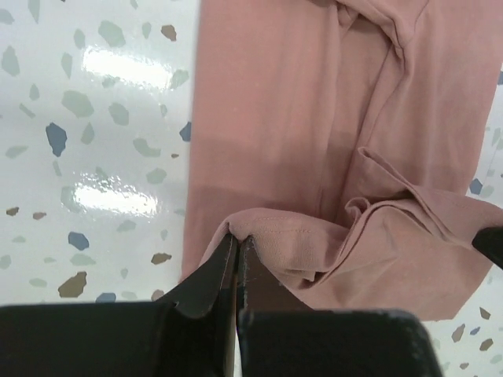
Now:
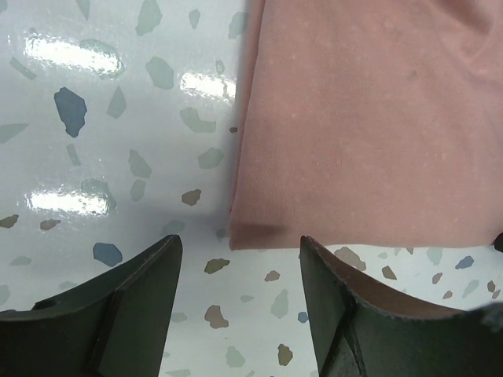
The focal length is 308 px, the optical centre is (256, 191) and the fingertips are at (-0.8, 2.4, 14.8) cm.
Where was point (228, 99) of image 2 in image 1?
[170, 132]
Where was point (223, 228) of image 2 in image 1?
[166, 229]
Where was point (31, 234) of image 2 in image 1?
[27, 221]
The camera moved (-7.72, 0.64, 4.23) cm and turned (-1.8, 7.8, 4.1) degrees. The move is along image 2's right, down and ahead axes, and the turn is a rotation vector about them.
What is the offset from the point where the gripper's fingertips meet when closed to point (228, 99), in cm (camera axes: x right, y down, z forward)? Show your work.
In image 1: (170, 132)
Lens distortion: small
With the camera's turn undone = (170, 132) rotated by (1.8, -7.8, -4.1) degrees = (117, 127)
Shift in x = 117 − 228 = -111 px
Pixels from centre = 117 − 256 = -139 px
Depth = (focal length × move right − pixels from centre × move ahead) ÷ shift = (308 × (-7.72) − (-139) × 4.23) ÷ (-111) = (-2377.76 − (-587.97)) ÷ (-111) = -1789.79 ÷ (-111) = 16.1 cm
Right of the camera = (x − centre x) × depth ÷ focal length = (228 − 256) × 16.1 ÷ 308 = -1.5 cm
Down from the camera = (y − centre y) × depth ÷ focal length = (99 − 191) × 16.1 ÷ 308 = -4.8 cm
From the fingertips = (right, down, depth) − fingertips = (-1.5, -4.8, 16.1) − (-0.8, 2.4, 14.8) = (-0.7, -7.2, 1.3) cm
Between the fingers? no
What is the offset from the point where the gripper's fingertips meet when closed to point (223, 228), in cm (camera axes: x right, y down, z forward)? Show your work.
In image 1: (166, 229)
Lens distortion: small
With the camera's turn undone = (166, 229) rotated by (1.8, -7.8, -4.1) degrees = (122, 229)
Shift in x = 122 − 223 = -101 px
Pixels from centre = 122 − 256 = -134 px
Depth = (focal length × move right − pixels from centre × move ahead) ÷ shift = (308 × (-7.72) − (-134) × 4.23) ÷ (-101) = (-2377.76 − (-566.82)) ÷ (-101) = -1810.94 ÷ (-101) = 17.9 cm
Right of the camera = (x − centre x) × depth ÷ focal length = (223 − 256) × 17.9 ÷ 308 = -1.9 cm
Down from the camera = (y − centre y) × depth ÷ focal length = (228 − 191) × 17.9 ÷ 308 = 2.2 cm
From the fingertips = (right, down, depth) − fingertips = (-1.9, 2.2, 17.9) − (-0.8, 2.4, 14.8) = (-1.1, -0.2, 3.1) cm
Between the fingers? no
